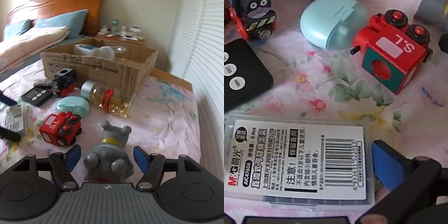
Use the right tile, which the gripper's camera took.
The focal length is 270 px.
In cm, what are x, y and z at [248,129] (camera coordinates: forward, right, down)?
(15.4, -5.2, 1.1)

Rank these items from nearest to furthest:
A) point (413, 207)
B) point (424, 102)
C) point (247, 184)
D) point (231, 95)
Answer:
point (413, 207), point (247, 184), point (231, 95), point (424, 102)

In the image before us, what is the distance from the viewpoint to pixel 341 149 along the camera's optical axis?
0.16 meters

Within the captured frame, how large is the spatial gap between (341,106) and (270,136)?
0.05 m

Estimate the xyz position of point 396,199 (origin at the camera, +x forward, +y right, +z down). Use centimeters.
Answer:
(7.7, 1.9, 2.7)

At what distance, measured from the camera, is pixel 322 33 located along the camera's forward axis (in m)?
0.19

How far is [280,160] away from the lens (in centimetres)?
14.7

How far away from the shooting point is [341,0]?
8.09 inches

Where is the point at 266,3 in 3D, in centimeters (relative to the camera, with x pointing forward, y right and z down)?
(17.1, -4.8, -7.6)

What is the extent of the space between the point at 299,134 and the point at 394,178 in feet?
0.21

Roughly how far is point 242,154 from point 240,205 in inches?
1.18

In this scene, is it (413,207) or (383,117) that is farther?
(383,117)

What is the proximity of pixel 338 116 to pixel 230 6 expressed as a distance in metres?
0.12

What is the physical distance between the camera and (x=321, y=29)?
189mm

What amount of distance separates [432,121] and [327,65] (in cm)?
8.8

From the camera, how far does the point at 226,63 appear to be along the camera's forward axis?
0.17 m

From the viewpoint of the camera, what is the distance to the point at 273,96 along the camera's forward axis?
176 mm

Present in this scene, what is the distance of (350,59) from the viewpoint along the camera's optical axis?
0.20 meters

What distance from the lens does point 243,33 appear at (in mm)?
186

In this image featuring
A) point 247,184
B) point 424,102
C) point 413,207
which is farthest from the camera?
point 424,102

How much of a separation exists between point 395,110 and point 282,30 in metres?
0.11

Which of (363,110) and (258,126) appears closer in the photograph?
(258,126)

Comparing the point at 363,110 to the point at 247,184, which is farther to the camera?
the point at 363,110
